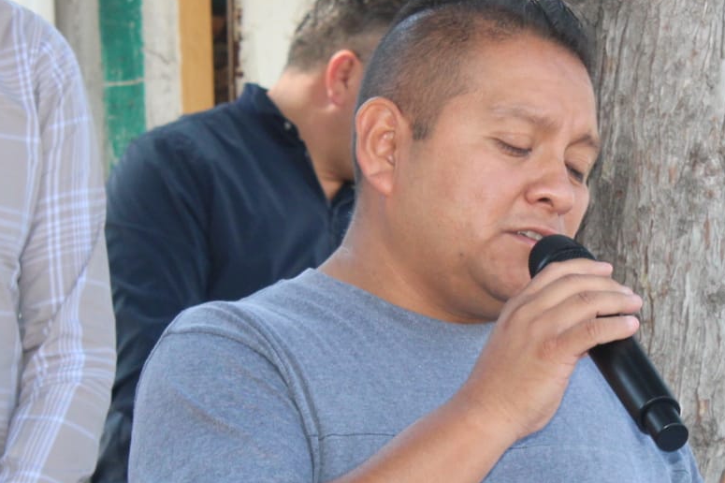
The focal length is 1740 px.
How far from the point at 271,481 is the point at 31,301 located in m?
1.11

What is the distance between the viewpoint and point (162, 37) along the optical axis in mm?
4580

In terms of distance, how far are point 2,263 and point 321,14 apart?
47.4 inches

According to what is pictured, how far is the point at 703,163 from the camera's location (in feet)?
7.51

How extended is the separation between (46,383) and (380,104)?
2.94 feet

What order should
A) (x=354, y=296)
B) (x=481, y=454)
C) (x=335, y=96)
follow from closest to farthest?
(x=481, y=454) < (x=354, y=296) < (x=335, y=96)

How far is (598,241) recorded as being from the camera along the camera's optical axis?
239 cm

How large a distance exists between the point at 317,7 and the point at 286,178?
0.36 m

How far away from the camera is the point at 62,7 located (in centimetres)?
457

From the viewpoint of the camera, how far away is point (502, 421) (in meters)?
1.58

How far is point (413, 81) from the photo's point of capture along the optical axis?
6.31 ft

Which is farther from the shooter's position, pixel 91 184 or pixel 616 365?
pixel 91 184

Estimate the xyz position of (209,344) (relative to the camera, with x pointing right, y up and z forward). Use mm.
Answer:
(-155, -105, 1777)

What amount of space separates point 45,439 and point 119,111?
207cm

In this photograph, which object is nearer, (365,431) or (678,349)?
(365,431)

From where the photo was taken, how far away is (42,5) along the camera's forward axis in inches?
177

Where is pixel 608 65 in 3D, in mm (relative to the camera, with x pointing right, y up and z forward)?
(333, 238, 2361)

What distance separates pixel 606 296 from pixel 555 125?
309 mm

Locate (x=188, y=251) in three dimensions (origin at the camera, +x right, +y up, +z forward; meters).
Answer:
(-0.34, -0.02, 3.45)

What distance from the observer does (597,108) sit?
2282 mm

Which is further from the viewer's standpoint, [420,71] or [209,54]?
[209,54]

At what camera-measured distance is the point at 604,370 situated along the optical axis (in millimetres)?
1688

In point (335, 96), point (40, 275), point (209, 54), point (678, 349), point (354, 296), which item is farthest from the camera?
point (209, 54)
